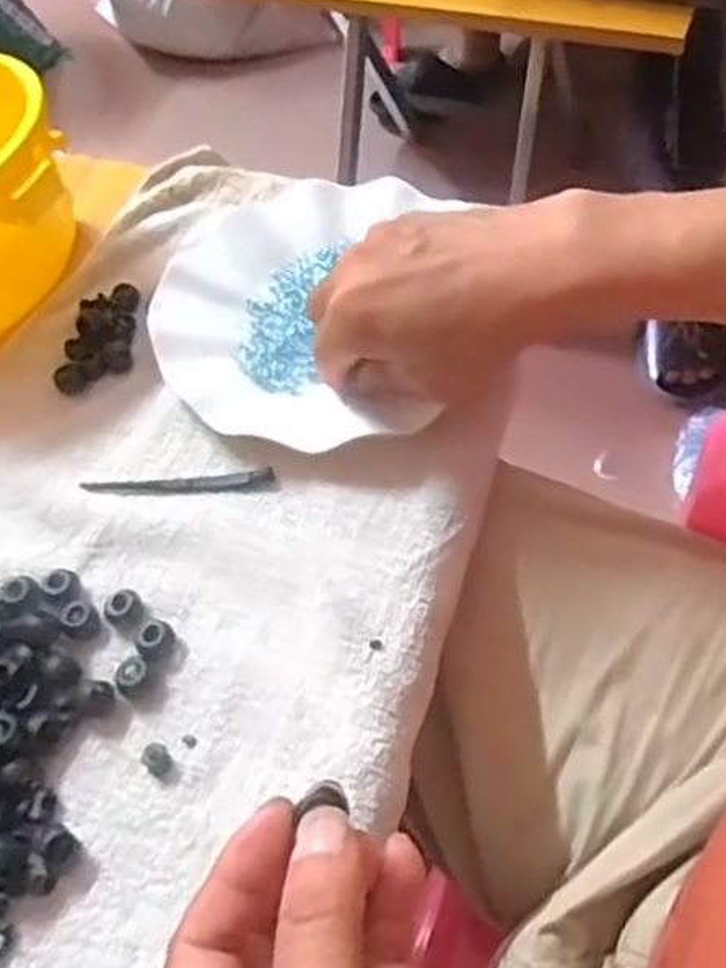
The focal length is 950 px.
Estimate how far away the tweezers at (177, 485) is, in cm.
44.3
